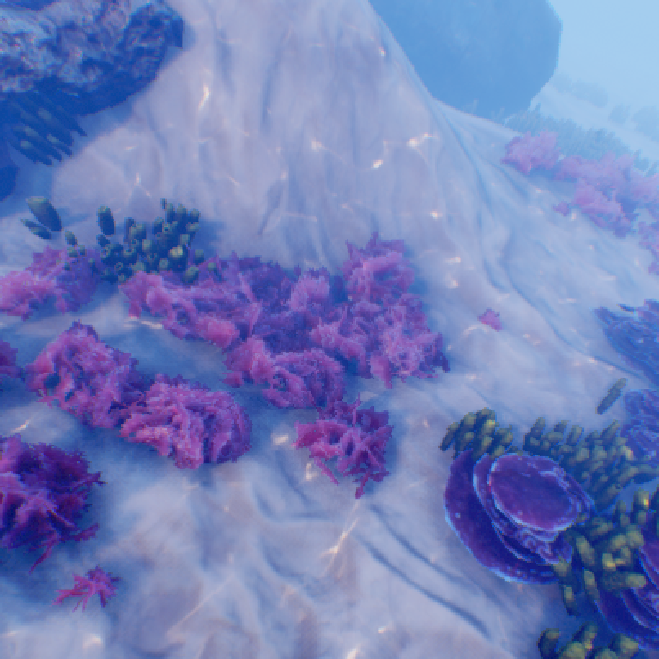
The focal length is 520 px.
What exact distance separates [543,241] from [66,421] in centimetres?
1020

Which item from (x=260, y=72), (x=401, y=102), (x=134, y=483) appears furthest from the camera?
(x=401, y=102)

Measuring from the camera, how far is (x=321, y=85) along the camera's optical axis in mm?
8651

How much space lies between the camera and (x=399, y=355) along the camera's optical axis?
7.82 m

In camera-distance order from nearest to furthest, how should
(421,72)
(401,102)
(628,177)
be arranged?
(401,102) < (628,177) < (421,72)

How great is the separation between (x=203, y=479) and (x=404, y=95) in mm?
7454

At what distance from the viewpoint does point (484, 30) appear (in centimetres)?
1775

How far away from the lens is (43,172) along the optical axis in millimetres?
8172

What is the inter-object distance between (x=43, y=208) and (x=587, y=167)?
483 inches

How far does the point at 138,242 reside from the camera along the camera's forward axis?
7583 millimetres

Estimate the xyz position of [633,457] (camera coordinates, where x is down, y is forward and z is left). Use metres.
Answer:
(1.95, 7.75, -4.56)

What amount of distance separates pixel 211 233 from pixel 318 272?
5.70ft

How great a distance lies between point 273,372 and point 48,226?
4.09 metres

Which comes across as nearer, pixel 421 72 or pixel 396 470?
pixel 396 470

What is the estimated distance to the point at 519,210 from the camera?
12296 mm

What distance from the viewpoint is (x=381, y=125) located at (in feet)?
30.3

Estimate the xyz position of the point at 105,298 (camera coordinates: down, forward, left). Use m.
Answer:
(-0.39, 7.37, 3.13)

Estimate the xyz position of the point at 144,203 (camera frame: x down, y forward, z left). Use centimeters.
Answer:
(-184, 813, 278)

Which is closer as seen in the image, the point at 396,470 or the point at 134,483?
the point at 134,483

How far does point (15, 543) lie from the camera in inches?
166

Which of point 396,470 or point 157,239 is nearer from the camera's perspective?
point 396,470

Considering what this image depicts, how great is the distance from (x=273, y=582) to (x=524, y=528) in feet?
9.21

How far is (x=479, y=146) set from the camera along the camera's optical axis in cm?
1365
